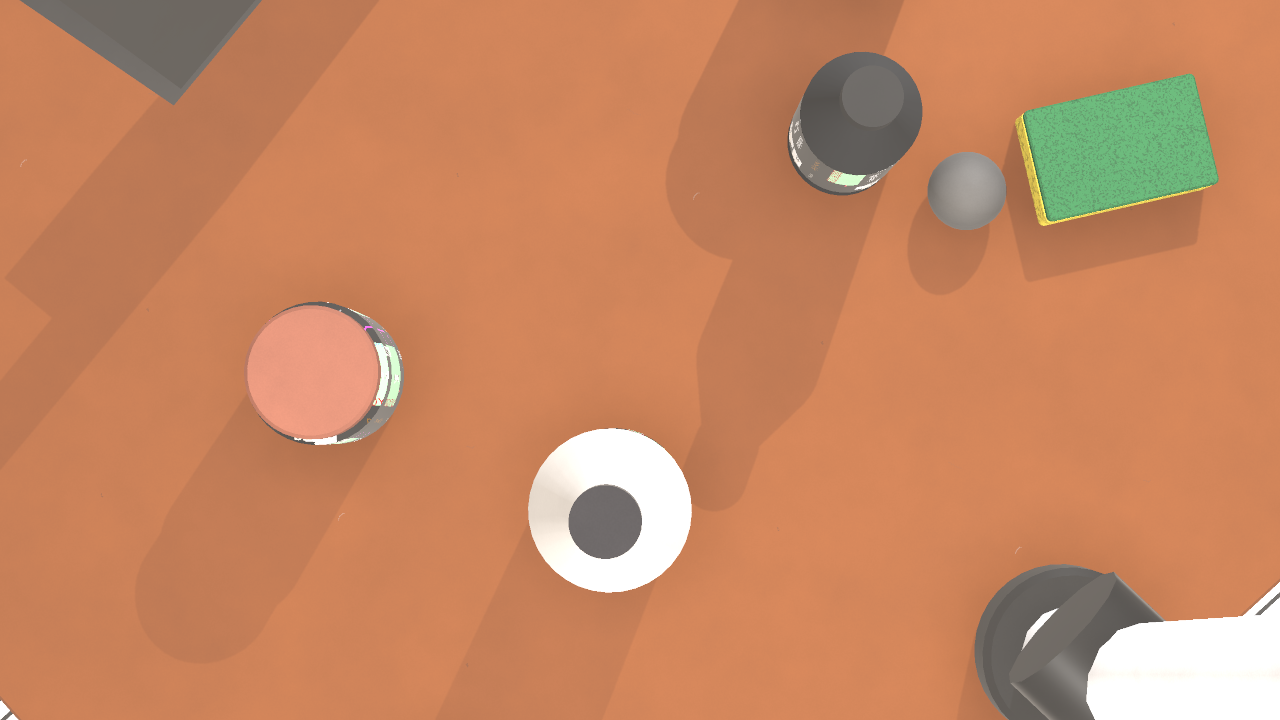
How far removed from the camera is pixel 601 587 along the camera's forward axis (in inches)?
36.48

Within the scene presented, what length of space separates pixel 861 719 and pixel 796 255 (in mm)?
260

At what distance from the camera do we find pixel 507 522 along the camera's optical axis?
44.06 inches

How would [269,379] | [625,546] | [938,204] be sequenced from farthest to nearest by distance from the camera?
[938,204], [269,379], [625,546]

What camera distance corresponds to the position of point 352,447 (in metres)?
1.121

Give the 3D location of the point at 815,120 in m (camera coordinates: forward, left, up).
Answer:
(1.010, -0.088, 0.120)

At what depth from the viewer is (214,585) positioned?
1.118 metres

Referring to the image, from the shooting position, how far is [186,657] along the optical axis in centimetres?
111.7

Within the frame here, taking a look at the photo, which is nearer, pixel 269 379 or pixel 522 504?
pixel 269 379

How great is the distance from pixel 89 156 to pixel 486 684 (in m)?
0.369

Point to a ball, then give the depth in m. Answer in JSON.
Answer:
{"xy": [966, 190], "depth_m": 1.082}

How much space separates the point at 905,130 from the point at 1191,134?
0.625 feet

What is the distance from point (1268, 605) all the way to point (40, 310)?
1344 millimetres

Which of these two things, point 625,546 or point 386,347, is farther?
point 386,347

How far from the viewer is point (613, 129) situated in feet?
3.695

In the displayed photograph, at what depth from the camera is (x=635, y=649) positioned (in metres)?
1.117

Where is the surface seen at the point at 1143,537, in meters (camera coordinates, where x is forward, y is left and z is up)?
(1.118, -0.280, -0.099)

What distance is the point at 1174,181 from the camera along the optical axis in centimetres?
109.5
